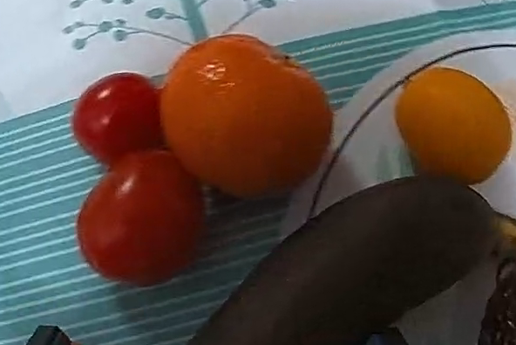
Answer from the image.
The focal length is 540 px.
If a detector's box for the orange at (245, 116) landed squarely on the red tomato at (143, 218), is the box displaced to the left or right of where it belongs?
left
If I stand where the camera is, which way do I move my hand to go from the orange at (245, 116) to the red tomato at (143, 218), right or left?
left
